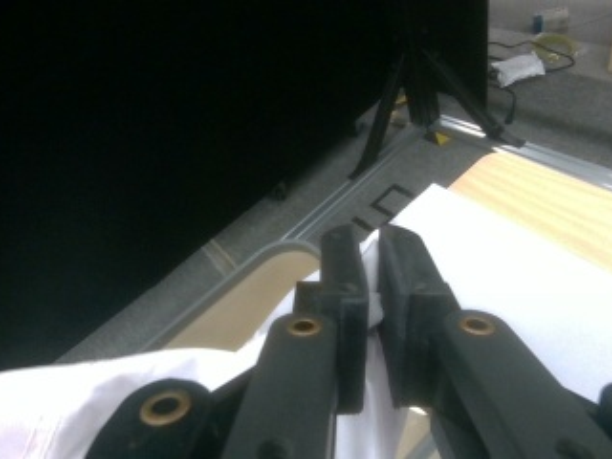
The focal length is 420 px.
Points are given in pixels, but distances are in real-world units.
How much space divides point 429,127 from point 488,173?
3.755ft

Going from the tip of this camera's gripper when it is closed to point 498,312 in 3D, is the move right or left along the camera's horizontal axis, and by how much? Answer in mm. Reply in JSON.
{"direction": "right", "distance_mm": 143}

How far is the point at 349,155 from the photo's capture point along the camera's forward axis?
1.61 m

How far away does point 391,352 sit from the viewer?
8.2cm

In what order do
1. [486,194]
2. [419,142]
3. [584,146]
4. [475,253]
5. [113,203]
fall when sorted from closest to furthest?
[475,253]
[486,194]
[113,203]
[584,146]
[419,142]

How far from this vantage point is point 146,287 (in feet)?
4.39

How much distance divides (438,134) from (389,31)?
0.40 metres

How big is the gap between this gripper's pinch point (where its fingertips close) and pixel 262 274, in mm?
248

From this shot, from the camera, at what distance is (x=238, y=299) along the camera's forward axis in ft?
1.15

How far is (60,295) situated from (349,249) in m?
1.28

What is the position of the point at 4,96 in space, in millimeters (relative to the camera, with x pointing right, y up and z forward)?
(-613, 272, 881)

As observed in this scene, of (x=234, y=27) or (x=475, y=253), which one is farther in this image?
(x=234, y=27)

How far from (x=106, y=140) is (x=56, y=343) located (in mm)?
623

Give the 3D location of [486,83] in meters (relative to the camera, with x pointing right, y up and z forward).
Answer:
(0.579, 0.468, 1.291)

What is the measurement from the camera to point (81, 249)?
44.92 inches

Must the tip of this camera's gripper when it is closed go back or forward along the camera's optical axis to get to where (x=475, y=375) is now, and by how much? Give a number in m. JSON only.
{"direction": "back", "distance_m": 0.055}

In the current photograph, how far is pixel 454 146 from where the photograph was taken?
1.45m

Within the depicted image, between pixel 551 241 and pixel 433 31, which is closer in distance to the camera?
pixel 551 241

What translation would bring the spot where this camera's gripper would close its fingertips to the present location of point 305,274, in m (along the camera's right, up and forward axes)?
(-0.016, -0.032, 0.250)

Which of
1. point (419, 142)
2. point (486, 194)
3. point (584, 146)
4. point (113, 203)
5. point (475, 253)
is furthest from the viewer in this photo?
point (419, 142)

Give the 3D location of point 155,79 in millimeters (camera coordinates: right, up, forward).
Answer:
(-365, 368, 1037)

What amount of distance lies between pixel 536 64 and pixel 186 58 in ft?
4.24

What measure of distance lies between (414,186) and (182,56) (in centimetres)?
80.9

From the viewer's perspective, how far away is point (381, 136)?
1490 millimetres

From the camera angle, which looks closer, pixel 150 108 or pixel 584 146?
pixel 150 108

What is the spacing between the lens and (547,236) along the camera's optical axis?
383 millimetres

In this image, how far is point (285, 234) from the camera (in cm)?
145.0
